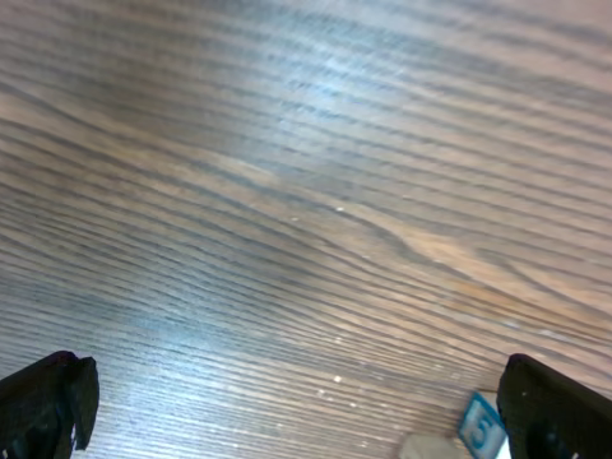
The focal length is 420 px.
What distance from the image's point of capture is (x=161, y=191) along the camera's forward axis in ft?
0.519

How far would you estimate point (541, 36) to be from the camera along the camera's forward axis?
0.172 m

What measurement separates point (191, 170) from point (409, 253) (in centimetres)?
10.3

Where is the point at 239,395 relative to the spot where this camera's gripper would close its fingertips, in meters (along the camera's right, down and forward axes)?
(-0.026, 0.046, 0.102)

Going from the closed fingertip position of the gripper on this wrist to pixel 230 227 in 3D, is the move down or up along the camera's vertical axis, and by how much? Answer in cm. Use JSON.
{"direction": "up", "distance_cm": 3.5}

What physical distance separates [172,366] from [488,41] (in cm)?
19.1

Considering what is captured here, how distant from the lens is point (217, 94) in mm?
152

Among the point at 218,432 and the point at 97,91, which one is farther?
the point at 218,432

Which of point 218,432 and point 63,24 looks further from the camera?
point 218,432

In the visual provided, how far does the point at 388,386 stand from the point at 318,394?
0.121 feet

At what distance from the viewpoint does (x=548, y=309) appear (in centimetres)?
22.0

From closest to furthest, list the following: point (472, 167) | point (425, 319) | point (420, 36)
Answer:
point (420, 36) < point (472, 167) < point (425, 319)

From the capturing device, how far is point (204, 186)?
6.36 inches

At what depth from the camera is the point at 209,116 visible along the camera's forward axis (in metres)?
0.154

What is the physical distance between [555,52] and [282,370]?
0.597 ft

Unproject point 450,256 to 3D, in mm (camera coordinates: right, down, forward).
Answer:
(67, 13, 197)

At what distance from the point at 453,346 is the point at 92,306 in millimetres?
172

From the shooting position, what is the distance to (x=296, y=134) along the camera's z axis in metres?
0.163

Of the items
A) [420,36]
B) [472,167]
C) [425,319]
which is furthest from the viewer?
[425,319]

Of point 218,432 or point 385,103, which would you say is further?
point 218,432

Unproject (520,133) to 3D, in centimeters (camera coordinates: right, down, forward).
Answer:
(9.3, -4.2, 18.4)

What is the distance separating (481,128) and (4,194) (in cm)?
19.1

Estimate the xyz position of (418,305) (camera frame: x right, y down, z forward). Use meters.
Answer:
(0.054, 0.036, 0.202)

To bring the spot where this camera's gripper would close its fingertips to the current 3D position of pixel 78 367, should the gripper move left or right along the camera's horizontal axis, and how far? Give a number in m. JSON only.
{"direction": "left", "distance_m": 0.045}

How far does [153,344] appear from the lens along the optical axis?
0.178 meters

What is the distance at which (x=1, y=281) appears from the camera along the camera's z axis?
155 mm

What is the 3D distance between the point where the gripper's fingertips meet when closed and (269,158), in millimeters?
93
